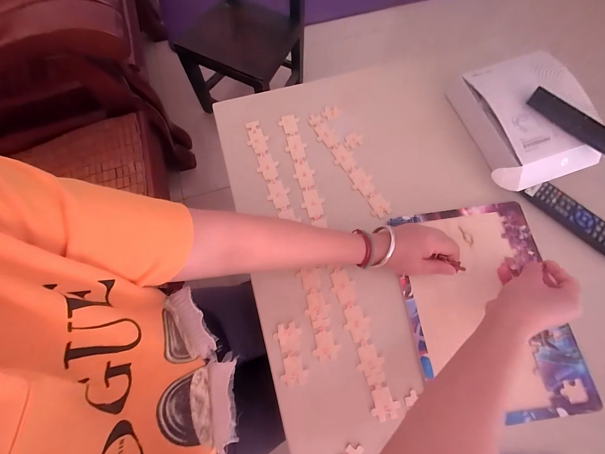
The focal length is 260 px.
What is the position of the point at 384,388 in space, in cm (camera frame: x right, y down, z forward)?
(11.0, 21.7, 34.5)

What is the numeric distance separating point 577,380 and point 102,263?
568 millimetres

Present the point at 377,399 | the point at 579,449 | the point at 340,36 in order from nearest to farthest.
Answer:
the point at 377,399 → the point at 579,449 → the point at 340,36

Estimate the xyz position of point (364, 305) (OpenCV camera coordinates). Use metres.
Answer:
(0.091, 0.115, 0.373)

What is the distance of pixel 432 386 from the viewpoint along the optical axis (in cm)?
27.6

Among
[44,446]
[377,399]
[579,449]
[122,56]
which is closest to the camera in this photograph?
[44,446]

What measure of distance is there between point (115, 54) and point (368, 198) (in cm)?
65.1

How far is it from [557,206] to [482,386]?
0.327 meters

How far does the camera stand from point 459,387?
26.2cm

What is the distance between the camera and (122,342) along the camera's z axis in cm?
19.1

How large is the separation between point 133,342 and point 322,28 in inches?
62.16

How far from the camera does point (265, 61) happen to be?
965 millimetres

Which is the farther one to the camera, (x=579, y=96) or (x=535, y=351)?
(x=579, y=96)

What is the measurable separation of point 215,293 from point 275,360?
0.169m

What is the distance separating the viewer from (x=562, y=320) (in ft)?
0.950

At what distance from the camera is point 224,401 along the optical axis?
0.801ft

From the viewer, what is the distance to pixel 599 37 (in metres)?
1.335

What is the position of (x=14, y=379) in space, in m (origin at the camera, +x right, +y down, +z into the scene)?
(-0.130, 0.069, 0.115)

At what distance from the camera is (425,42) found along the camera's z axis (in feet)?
5.156

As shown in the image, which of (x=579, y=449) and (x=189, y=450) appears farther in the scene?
(x=579, y=449)

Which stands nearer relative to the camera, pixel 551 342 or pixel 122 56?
pixel 551 342

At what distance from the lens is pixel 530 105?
1.313 feet

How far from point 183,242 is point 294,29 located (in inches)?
38.24
